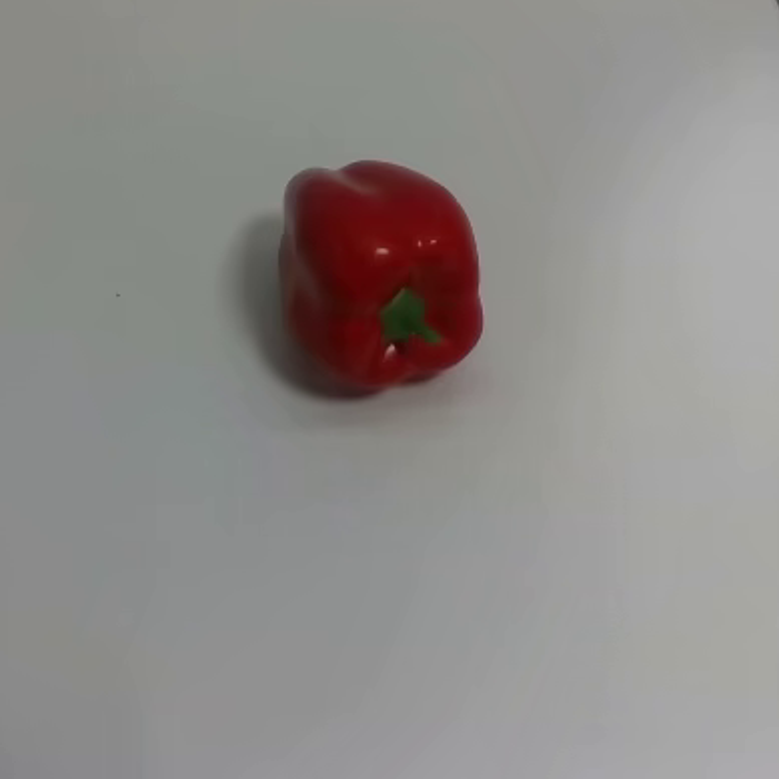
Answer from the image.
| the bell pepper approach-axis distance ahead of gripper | 11.2 inches |
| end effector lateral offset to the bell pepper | right by 0.6 inches |
